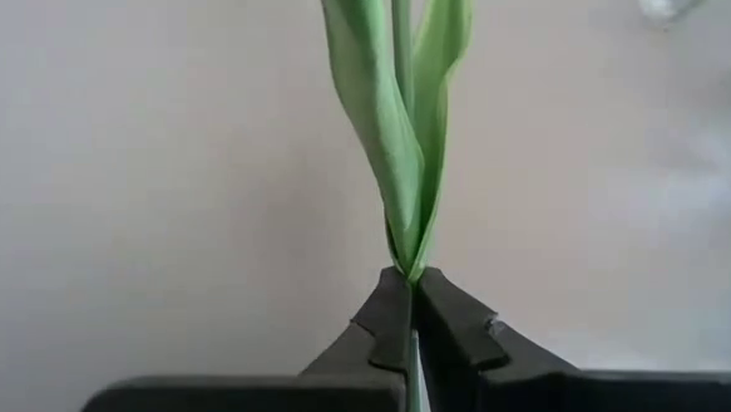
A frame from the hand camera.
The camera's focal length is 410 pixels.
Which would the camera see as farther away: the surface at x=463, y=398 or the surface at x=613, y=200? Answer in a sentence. Of the pair the surface at x=463, y=398 and the surface at x=613, y=200, the one farther out is the surface at x=613, y=200.
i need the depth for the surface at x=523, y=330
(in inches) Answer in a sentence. Relative to the camera, the surface at x=523, y=330 sits at a depth of 7.6 inches.
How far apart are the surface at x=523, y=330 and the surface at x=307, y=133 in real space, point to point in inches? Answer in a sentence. The surface at x=523, y=330 and the surface at x=307, y=133 are 5.4 inches apart.
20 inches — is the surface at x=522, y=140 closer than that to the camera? Yes
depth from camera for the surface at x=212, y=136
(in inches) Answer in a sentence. Looking through the camera, the surface at x=212, y=136 is about 5.3 inches away.
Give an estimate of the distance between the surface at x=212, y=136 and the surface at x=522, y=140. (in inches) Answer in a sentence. The surface at x=212, y=136 and the surface at x=522, y=140 are 6.1 inches apart.
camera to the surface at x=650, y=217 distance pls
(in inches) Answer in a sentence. From the viewpoint of this photo, the surface at x=650, y=217 is 10.7 inches away.
